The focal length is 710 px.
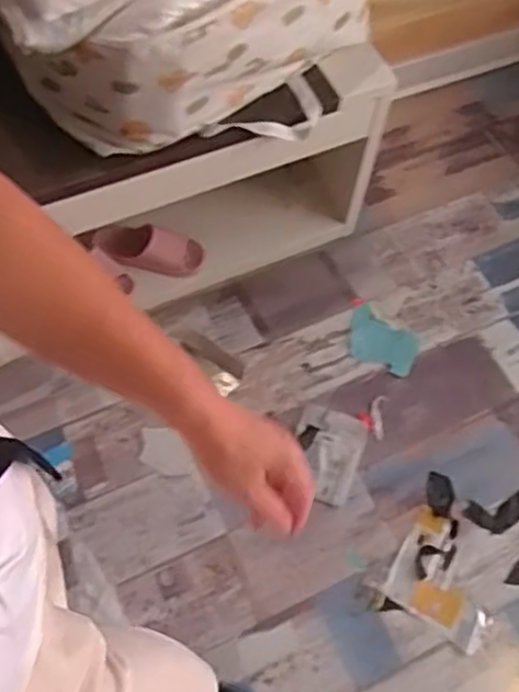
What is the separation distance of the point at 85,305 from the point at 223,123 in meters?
0.81

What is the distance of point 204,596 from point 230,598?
0.05 metres

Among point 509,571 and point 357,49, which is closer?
point 357,49

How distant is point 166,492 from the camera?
4.701 feet

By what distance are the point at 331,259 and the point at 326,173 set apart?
0.20m

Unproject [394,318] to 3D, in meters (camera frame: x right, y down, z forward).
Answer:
(0.311, -0.065, 1.645)

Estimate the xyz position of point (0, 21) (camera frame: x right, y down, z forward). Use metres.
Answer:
(-0.449, -0.563, 1.208)

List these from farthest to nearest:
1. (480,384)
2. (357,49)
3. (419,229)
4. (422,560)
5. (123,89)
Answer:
(419,229)
(480,384)
(422,560)
(357,49)
(123,89)

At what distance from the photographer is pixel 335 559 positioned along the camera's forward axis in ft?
4.54

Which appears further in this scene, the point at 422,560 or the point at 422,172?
the point at 422,172

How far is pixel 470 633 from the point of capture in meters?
1.33

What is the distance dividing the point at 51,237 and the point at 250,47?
0.76 metres

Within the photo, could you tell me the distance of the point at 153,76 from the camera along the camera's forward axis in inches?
40.69

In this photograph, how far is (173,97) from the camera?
1096mm

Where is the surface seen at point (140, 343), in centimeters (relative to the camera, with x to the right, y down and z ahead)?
(-8.3, -0.2, 49.9)

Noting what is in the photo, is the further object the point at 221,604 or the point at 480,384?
the point at 480,384

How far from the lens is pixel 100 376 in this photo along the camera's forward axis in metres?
0.50

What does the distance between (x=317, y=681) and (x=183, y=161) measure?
37.31 inches

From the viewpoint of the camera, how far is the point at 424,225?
1766 millimetres

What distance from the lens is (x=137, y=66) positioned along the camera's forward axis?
102.7cm

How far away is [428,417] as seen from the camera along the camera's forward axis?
1523 millimetres

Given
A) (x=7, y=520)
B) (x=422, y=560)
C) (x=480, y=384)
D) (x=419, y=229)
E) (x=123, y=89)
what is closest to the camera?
(x=7, y=520)

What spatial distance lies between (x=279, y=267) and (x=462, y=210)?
507mm
